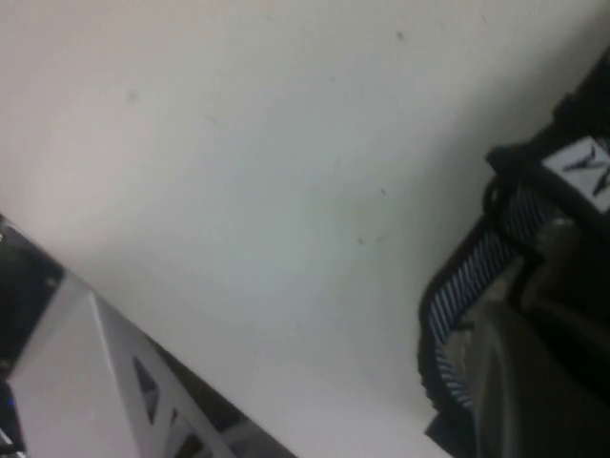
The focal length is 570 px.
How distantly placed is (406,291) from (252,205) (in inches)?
4.28

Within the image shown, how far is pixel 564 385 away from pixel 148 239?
324 mm

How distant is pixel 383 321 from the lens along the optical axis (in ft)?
1.00

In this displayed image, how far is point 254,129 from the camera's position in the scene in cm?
35.8

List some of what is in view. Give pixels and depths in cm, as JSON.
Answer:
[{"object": "shoe", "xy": [477, 268], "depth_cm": 25.9}]

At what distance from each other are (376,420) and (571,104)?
0.18 m

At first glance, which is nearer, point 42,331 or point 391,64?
point 391,64

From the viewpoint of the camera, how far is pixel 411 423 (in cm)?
29.4

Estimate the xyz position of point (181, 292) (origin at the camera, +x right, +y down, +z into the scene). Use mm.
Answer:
(-73, 36, 362)

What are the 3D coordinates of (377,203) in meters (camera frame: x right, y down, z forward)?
(0.045, -0.018, 0.317)

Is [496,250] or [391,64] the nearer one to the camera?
[496,250]

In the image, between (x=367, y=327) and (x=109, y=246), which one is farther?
(x=109, y=246)

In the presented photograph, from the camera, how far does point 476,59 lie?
1.017 ft

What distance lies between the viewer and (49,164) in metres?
0.43

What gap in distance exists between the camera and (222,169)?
14.30 inches

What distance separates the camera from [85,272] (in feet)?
1.31

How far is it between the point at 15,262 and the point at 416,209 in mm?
273

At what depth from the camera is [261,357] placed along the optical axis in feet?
1.09
